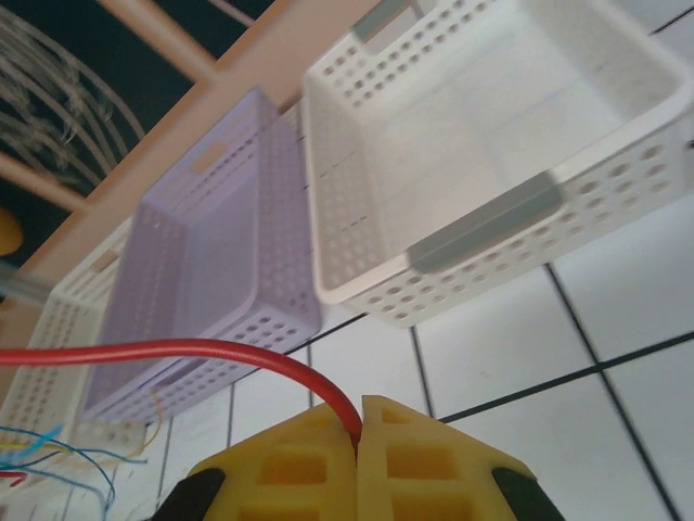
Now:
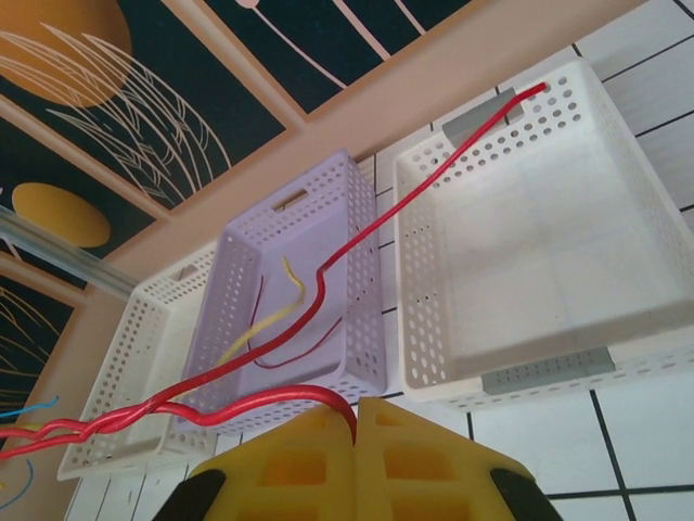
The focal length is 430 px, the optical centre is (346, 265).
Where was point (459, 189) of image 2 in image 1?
[382, 105]
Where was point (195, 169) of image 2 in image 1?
[105, 144]
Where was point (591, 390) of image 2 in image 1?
[547, 263]
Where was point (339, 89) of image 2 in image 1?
[247, 26]
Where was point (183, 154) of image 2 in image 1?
[86, 127]
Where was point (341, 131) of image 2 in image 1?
[256, 79]
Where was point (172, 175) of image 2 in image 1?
[79, 153]
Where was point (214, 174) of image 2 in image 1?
[128, 147]
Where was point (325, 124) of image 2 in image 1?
[238, 71]
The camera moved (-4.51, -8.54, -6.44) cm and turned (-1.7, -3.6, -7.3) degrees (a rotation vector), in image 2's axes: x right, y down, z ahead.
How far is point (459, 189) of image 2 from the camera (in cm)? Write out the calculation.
In image 1: (382, 105)
Lens distortion: small
With the camera's turn undone = (382, 105) rotated by (1.7, 3.6, 7.3) degrees = (431, 97)
Parallax in y = 97 - 189 = -92 px
Pixels from centre = 97 - 265 = -168 px
Depth = (focal length * move down - pixels from centre * move ahead) / parallax = (430 * (-8.54) - (-168) * (-6.44)) / (-92) = (-3672.2 - 1081.92) / (-92) = -4754.12 / (-92) = 51.7 cm
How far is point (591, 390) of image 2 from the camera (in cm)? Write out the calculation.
In image 1: (547, 263)
Lens distortion: small
With the camera's turn undone = (547, 263) rotated by (1.7, 3.6, 7.3) degrees = (580, 278)
Parallax in y = 278 - 390 = -112 px
Pixels from centre = 278 - 265 = 13 px
Depth = (focal length * move down - pixels from centre * move ahead) / parallax = (430 * (-8.54) - 13 * (-6.44)) / (-112) = (-3672.2 - (-83.72)) / (-112) = -3588.48 / (-112) = 32.0 cm
